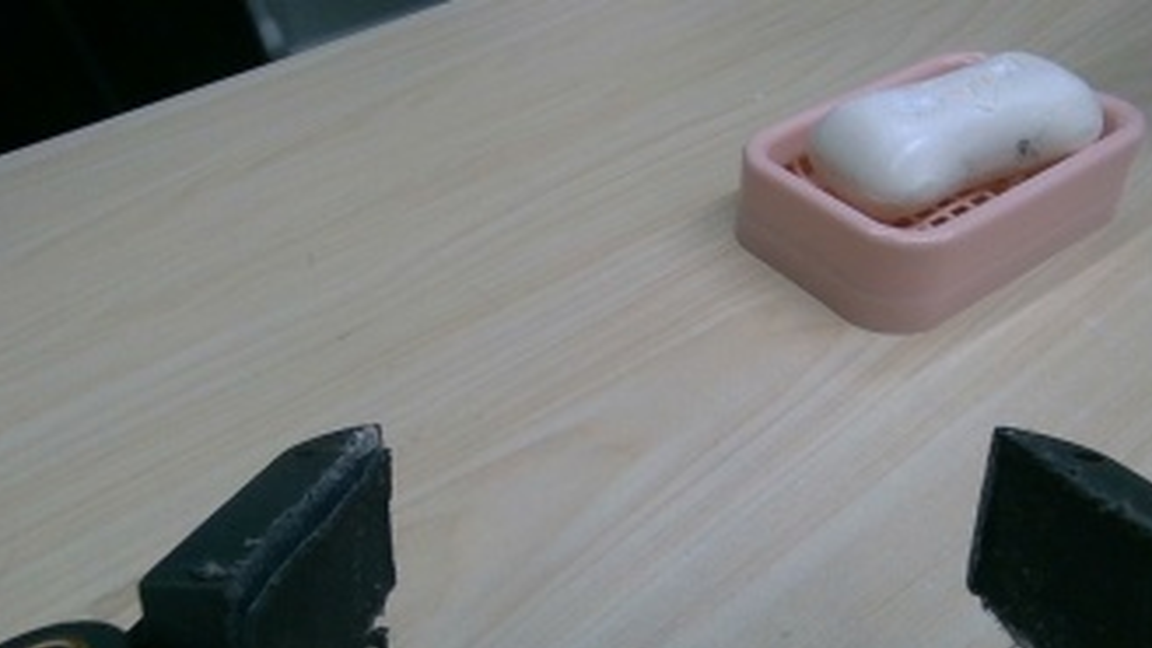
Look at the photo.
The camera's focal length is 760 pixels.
Input: What is the longest measurement of the white soap bar at (940, 134) (m)? Tell me briefly.
Output: I'd say 0.092 metres.
Input: Find the distance between the pink soap dish at (901, 271) and the camera. (Unit: m) Tell me briefly.
Output: It's 0.231 metres away.
